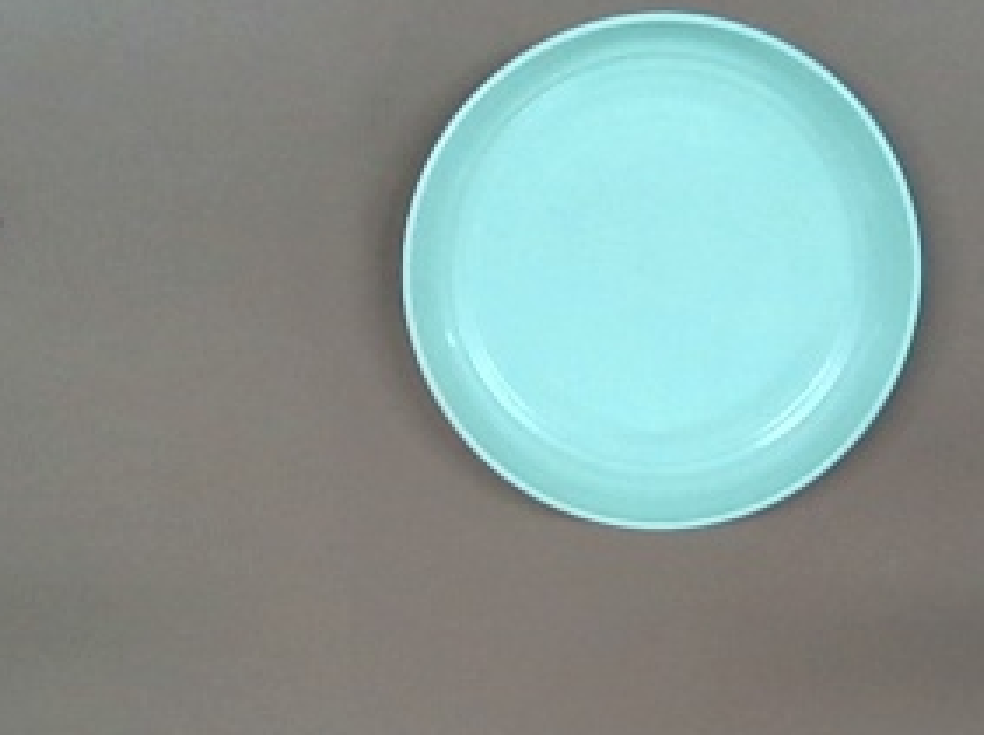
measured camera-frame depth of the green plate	53.8 cm
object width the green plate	19.9 cm
